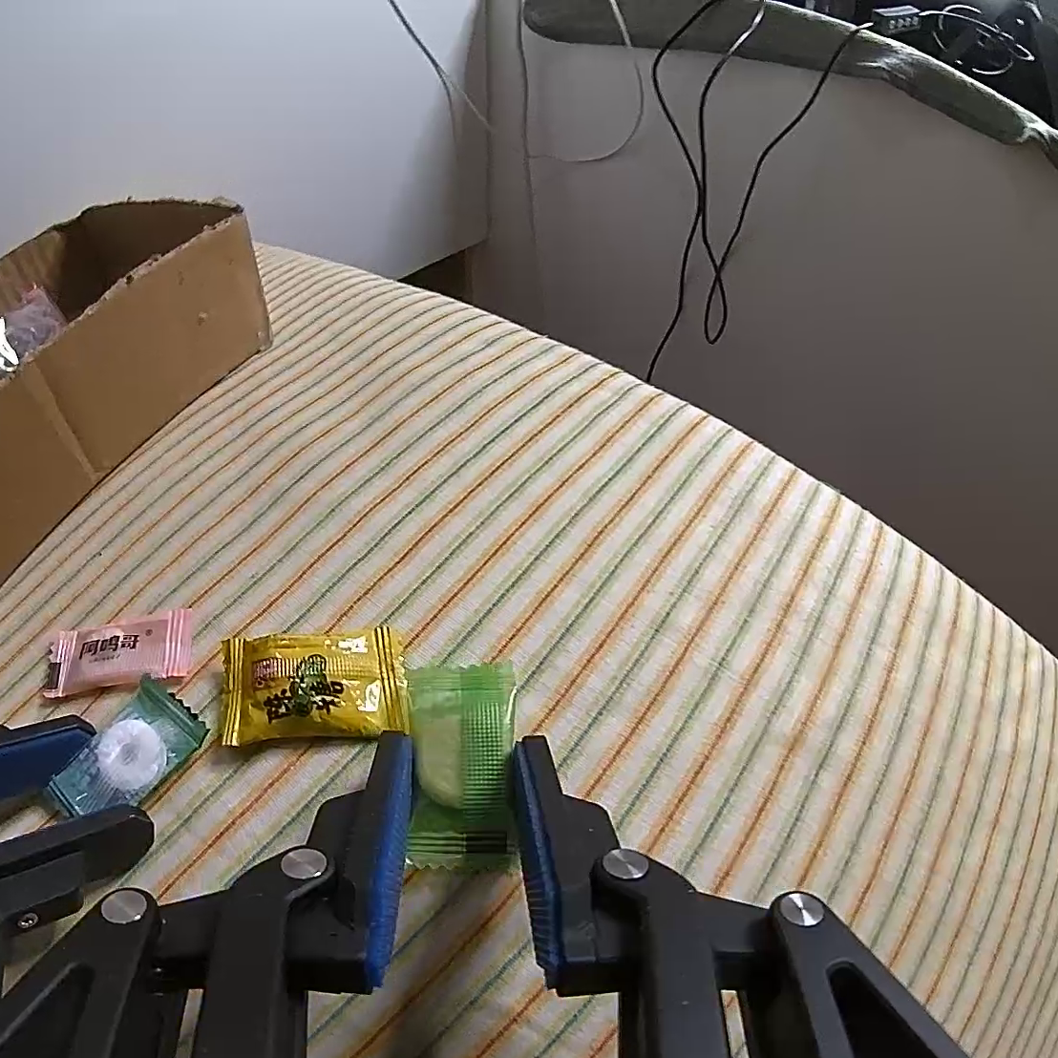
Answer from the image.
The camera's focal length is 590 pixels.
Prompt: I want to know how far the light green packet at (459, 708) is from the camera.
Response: Approximately 12.6 cm.

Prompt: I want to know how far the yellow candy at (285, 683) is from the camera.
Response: Approximately 13.1 cm.

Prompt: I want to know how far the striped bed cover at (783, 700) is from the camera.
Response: Approximately 13.4 cm.

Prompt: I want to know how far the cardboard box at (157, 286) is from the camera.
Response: Approximately 15.8 cm.

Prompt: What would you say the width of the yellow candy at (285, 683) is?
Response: I'd put it at 2.4 cm.

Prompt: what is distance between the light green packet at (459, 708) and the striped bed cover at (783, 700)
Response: About 8.4 cm, straight-line.

